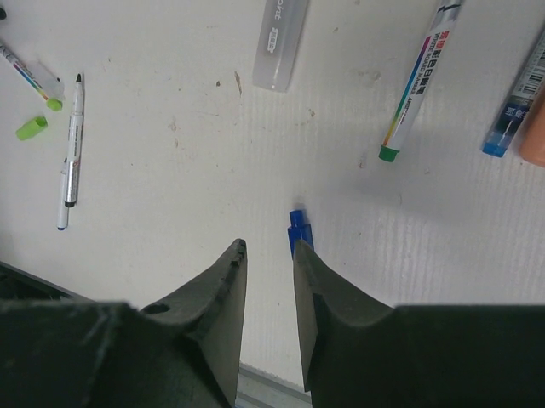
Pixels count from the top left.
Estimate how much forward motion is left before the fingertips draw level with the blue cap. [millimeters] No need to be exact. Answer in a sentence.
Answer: That'd be 44 mm.
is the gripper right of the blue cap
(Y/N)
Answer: N
